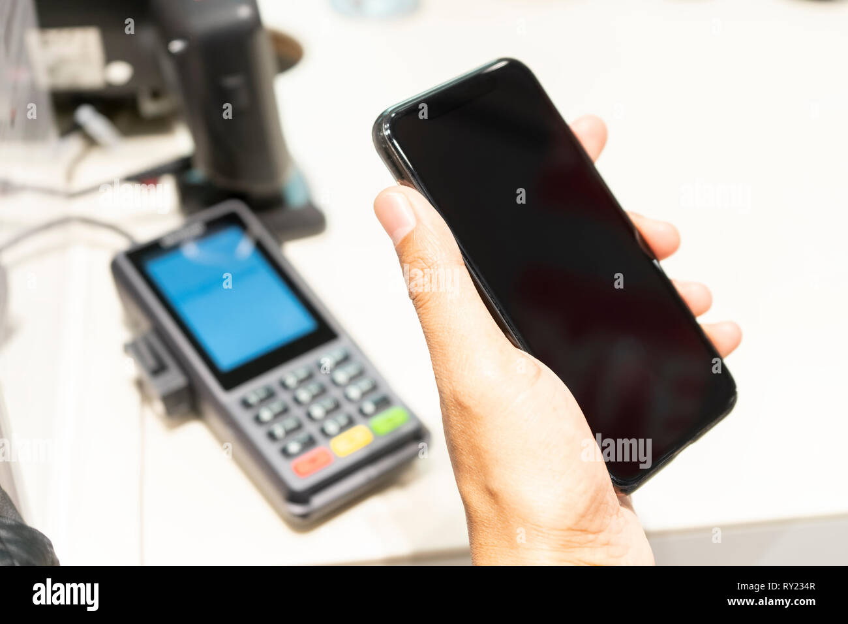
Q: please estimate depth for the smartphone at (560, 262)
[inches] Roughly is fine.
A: 18 inches
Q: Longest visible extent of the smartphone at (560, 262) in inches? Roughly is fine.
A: 6 inches
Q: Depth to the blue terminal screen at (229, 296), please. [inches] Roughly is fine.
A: 20 inches
